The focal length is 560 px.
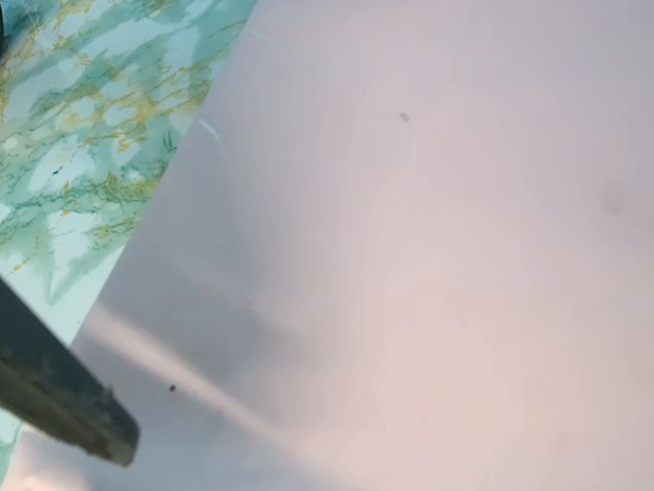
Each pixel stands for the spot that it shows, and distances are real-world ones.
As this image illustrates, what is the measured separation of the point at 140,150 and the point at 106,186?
26 millimetres

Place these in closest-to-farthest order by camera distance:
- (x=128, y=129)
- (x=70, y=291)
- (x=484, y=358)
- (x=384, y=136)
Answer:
(x=484, y=358)
(x=384, y=136)
(x=70, y=291)
(x=128, y=129)

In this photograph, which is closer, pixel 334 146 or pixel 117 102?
pixel 334 146

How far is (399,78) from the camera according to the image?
11.6cm

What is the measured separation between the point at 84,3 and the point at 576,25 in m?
0.446

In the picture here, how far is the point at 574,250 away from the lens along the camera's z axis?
8.4cm

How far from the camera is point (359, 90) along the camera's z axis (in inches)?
4.64

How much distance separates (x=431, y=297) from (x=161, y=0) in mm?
367

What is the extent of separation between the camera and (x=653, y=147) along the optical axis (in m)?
0.090

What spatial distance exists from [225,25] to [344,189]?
260mm

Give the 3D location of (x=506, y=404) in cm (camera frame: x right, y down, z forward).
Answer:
(2.1, 1.9, 7.6)

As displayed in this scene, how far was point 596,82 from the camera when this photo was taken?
0.099 meters

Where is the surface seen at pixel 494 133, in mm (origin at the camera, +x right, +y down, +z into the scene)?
(24, -15, 100)

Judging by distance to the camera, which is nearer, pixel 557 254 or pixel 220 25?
pixel 557 254

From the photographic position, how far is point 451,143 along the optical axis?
103mm

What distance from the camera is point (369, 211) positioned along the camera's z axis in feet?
0.333

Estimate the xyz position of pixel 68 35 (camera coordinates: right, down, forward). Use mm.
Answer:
(-204, -156, 433)

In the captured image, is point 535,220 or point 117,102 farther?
point 117,102

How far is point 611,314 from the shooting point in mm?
78

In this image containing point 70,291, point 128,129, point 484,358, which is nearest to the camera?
point 484,358

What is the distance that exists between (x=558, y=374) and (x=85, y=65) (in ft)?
1.309

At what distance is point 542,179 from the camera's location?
0.092 meters
